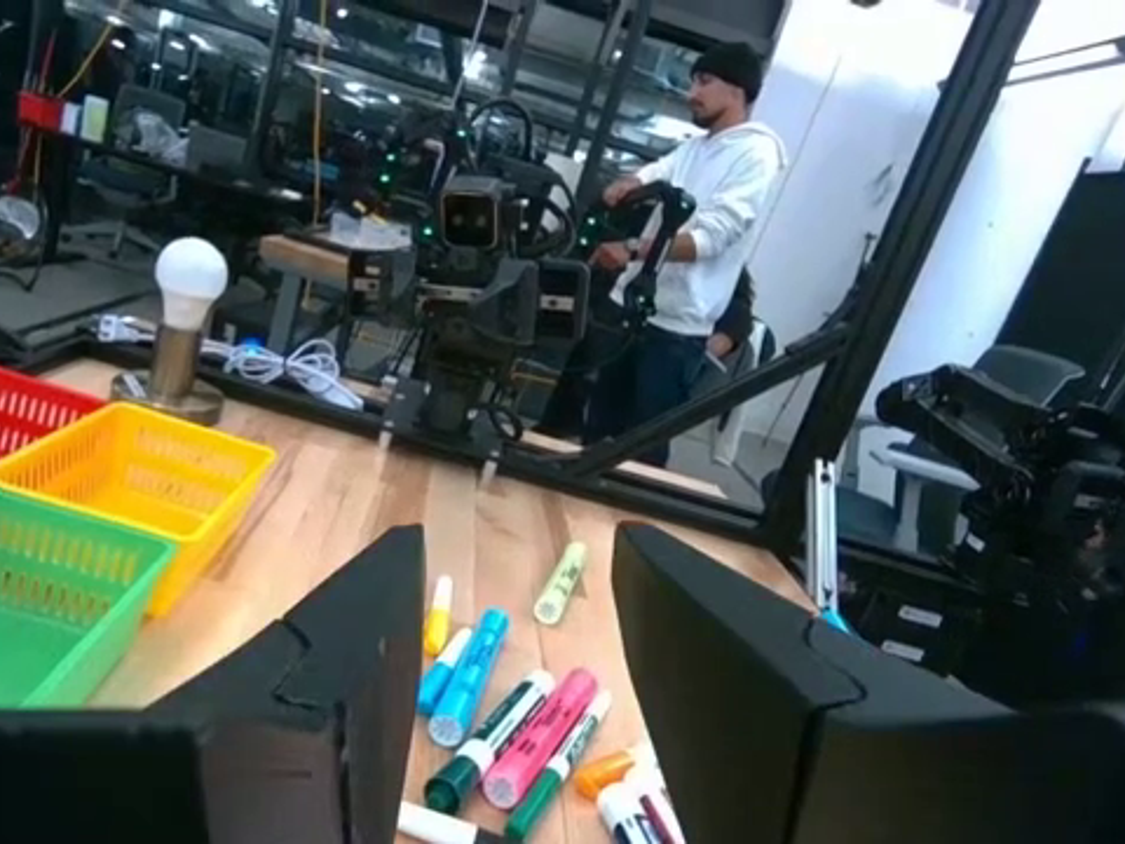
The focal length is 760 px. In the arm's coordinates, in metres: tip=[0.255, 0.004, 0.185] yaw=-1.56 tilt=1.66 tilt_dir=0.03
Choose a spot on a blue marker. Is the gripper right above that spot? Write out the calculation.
Blue marker: at (455, 711)
Going straight down, the gripper lands: below the image
Gap right in the image ~ 0.032 m
Gap up in the image ~ 0.224 m
Image right, in the arm's axes = (cos(yaw), sin(yaw)) = (cos(-1.56), sin(-1.56)) = (0.011, -1.000)
Image up, in the arm's axes = (-sin(yaw), cos(yaw)) = (1.000, 0.011)
Move = gap right * image right + gap up * image up = 0.032 * (0.011, -1.000) + 0.224 * (1.000, 0.011) = (0.224, -0.030) m
Goal = tip + move = (0.255, 0.004) + (0.224, -0.030) = (0.479, -0.026) m
Distance to move = sqrt(0.224**2 + (-0.030)**2) = 0.226 m
Lined up (within 0.02 m)? 0.226 >= 0.02, so no
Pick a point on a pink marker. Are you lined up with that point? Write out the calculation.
Pink marker: at (512, 774)
Going straight down, the gripper lands: below the image
Gap right in the image ~ 0.061 m
Gap up in the image ~ 0.195 m
Image right, in the arm's axes = (cos(yaw), sin(yaw)) = (cos(-1.56), sin(-1.56)) = (0.011, -1.000)
Image up, in the arm's axes = (-sin(yaw), cos(yaw)) = (1.000, 0.011)
Move = gap right * image right + gap up * image up = 0.061 * (0.011, -1.000) + 0.195 * (1.000, 0.011) = (0.196, -0.059) m
Goal = tip + move = (0.255, 0.004) + (0.196, -0.059) = (0.451, -0.055) m
Distance to move = sqrt(0.196**2 + (-0.059)**2) = 0.205 m
Lined up (within 0.02 m)? 0.205 >= 0.02, so no
